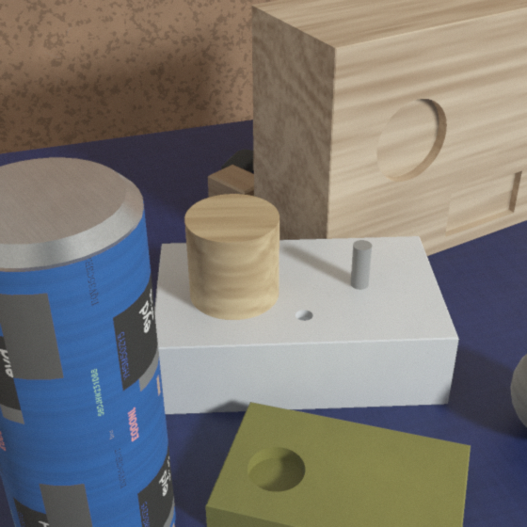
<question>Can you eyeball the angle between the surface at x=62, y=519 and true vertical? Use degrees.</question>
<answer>About 0 deg</answer>
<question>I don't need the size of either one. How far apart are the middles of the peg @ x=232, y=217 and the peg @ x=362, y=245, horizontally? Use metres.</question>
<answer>About 0.054 m</answer>
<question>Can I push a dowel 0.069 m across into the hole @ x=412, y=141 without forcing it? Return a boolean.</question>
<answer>False</answer>
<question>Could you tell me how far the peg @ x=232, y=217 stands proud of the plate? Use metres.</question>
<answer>About 0.037 m</answer>
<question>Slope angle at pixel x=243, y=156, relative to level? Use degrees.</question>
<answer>About 1 deg</answer>
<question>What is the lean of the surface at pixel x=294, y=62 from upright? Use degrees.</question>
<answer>About 0 deg</answer>
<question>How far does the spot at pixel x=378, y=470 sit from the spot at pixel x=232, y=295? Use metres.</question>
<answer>About 0.086 m</answer>
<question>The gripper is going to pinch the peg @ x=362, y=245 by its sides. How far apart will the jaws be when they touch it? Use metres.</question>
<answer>About 0.008 m</answer>
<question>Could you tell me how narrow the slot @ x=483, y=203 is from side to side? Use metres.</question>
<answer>About 0.026 m</answer>
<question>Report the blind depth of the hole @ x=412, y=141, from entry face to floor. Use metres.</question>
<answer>About 0.006 m</answer>
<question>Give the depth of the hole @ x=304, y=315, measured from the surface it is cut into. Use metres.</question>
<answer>About 0.004 m</answer>
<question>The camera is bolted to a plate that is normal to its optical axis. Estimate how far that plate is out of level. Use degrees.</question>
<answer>About 56 deg</answer>
